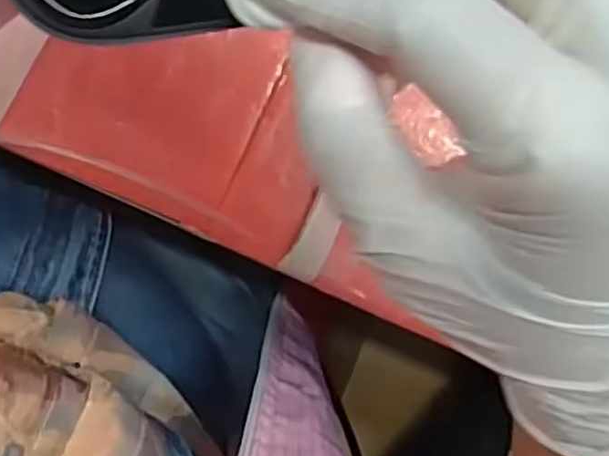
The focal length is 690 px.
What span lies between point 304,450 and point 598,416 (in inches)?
5.04

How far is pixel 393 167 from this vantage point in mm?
148

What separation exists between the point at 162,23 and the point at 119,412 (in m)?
0.128

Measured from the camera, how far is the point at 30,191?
0.362 meters

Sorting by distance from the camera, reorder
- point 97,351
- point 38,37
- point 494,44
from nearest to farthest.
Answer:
point 494,44 → point 38,37 → point 97,351

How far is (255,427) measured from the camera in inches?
11.36

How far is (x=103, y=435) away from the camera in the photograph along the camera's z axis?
210 mm

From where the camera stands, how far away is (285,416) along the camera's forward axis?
30.6 cm

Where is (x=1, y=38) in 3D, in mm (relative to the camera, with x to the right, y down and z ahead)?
(-126, -78, 262)

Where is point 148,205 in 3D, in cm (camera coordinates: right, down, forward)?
(-7.1, -1.0, 30.4)

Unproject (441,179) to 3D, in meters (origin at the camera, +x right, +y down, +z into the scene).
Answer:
(0.027, -0.011, 0.149)

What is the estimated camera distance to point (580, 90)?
0.127 meters

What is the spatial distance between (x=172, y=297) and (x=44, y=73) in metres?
0.176

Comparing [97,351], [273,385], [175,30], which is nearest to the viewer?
[175,30]

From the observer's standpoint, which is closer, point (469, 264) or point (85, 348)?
point (469, 264)

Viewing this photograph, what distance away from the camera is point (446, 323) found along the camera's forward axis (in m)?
0.166

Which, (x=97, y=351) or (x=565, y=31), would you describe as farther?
(x=97, y=351)

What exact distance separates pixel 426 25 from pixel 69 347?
216mm

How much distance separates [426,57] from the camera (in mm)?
128

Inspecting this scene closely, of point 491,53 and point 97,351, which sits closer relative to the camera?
point 491,53

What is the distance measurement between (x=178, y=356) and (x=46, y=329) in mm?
100

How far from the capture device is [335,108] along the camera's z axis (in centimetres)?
14.6
